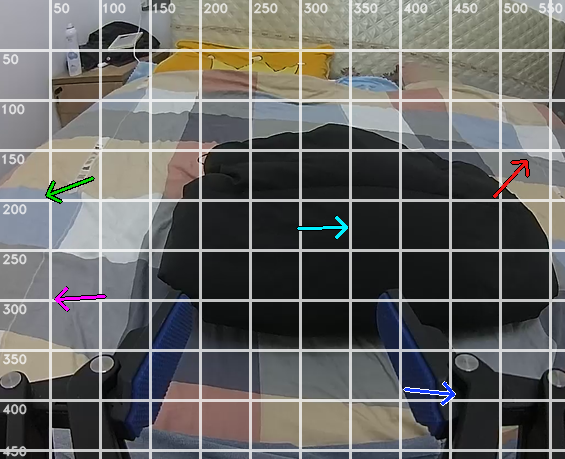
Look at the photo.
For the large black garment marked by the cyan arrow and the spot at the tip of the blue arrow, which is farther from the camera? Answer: Given the large black garment marked by the cyan arrow and the spot at the tip of the blue arrow, the farther one from the lens is the large black garment marked by the cyan arrow.
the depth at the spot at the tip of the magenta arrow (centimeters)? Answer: The scene depth at the spot at the tip of the magenta arrow is 38.1 centimetres.
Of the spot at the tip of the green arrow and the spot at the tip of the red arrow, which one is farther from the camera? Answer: Of the spot at the tip of the red arrow and the spot at the tip of the green arrow, the one sitting further away is the spot at the tip of the red arrow.
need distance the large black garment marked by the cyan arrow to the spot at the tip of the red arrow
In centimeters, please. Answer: As the crow flies, the large black garment marked by the cyan arrow to the spot at the tip of the red arrow is 76.9 centimetres.
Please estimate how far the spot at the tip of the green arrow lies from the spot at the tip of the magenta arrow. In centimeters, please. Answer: The Euclidean distance from the spot at the tip of the green arrow to the spot at the tip of the magenta arrow measures 26.3 centimetres.
